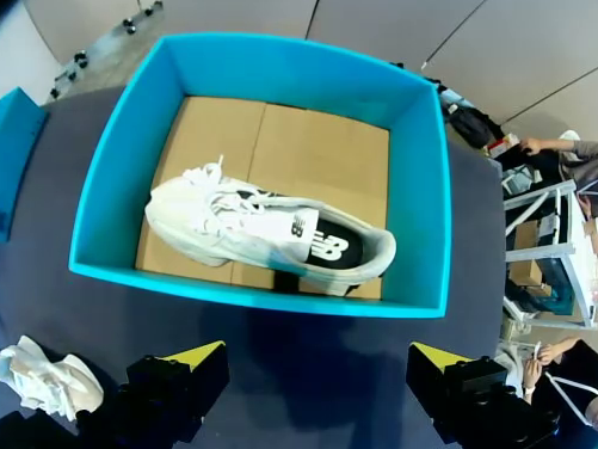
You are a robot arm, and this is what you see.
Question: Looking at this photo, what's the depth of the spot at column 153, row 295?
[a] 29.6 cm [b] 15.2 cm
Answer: [a]

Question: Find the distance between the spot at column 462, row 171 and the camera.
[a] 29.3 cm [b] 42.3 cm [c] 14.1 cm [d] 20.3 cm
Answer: [b]

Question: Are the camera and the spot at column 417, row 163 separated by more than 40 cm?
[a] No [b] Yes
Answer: [a]

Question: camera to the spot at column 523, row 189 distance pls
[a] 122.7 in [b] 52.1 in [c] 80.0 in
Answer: [b]

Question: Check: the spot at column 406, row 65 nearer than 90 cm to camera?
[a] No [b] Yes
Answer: [a]

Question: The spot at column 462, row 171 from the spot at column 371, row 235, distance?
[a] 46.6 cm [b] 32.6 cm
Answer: [b]

